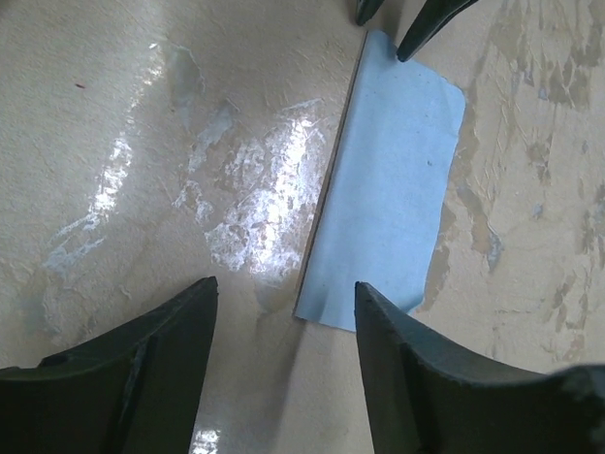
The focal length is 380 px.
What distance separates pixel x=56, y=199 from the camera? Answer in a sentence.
That's 0.13 m.
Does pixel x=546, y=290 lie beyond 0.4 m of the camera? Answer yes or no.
No
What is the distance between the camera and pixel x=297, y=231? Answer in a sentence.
It's 0.17 m away.
